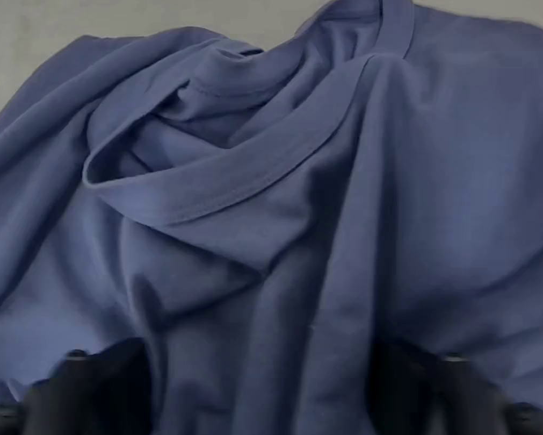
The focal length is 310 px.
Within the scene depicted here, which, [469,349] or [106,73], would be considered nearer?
[469,349]

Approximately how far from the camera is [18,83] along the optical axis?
0.148 meters

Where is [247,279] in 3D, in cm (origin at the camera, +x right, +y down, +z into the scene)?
(-0.8, 2.1, 10.2)

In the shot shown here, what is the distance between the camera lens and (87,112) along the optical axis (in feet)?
0.382

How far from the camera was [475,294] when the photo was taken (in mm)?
96

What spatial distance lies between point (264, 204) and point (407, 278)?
0.056m

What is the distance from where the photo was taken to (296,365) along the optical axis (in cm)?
9.4

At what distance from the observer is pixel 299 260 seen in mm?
100

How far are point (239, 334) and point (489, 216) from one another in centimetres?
10.0

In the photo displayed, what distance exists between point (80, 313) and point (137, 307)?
0.109 feet

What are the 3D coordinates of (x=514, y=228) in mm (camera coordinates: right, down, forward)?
(93, 5, 93)

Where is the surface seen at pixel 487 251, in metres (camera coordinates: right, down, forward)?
(0.079, 0.013, 0.093)

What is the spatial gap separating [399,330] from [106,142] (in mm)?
131

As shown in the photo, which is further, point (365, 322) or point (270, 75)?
point (270, 75)

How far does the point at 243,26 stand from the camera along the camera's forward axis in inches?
5.78

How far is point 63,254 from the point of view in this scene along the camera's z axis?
0.360 feet

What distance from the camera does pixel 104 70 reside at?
4.50 inches

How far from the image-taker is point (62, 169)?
111mm

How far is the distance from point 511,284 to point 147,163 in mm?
152
